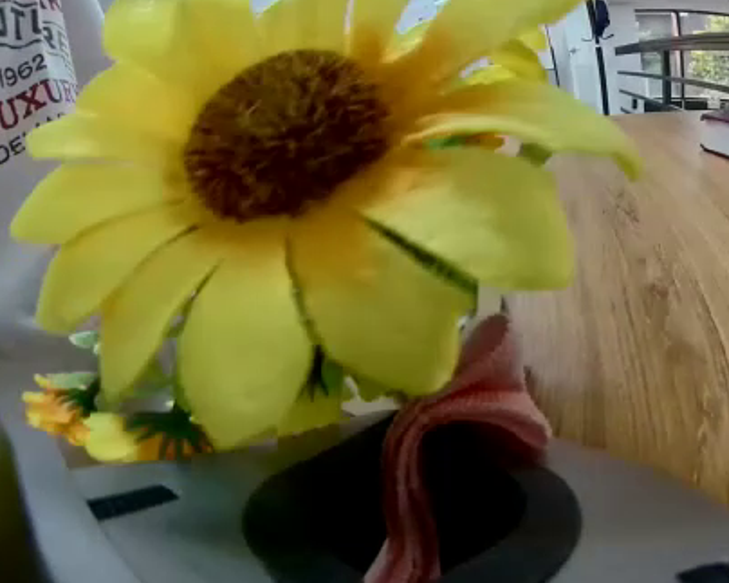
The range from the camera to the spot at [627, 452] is 7 cm.
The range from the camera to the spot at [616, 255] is 14 cm.
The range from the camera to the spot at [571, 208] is 20 cm.
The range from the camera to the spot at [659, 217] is 14 cm.
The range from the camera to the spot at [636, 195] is 17 cm.
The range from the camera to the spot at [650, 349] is 9 cm.
